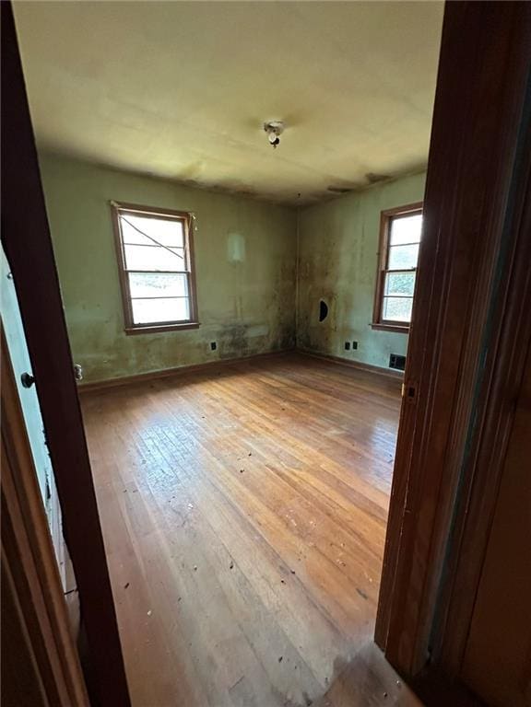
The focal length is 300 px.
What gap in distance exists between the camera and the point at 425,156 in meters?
3.09

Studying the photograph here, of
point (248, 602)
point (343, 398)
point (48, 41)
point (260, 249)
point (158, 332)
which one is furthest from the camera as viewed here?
point (260, 249)

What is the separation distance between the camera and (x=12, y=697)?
432mm

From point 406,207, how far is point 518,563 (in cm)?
387

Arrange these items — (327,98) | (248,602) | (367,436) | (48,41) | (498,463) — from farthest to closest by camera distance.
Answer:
1. (367,436)
2. (327,98)
3. (48,41)
4. (248,602)
5. (498,463)

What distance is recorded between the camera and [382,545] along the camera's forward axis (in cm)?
146

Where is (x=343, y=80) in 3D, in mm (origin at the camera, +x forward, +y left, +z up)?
(1885, -489, 1715)

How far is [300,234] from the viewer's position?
5105 millimetres

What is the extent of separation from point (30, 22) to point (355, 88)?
1.80 m

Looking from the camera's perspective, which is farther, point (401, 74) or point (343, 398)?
point (343, 398)

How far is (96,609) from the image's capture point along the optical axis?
2.23 ft

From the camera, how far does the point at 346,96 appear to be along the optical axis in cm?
204

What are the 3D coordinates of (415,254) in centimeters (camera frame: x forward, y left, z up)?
(376, -187, 124)

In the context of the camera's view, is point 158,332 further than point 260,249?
No

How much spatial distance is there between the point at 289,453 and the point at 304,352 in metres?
3.26

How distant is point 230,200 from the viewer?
434 cm

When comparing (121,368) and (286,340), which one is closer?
(121,368)

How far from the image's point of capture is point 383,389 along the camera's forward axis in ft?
11.8

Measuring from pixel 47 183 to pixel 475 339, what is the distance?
13.1 ft

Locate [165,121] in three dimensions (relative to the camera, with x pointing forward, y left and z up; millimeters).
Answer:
(2338, 778, 1811)

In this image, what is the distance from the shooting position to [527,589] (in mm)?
763

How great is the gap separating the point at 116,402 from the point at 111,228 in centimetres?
201

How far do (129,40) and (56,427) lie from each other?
2.08 m
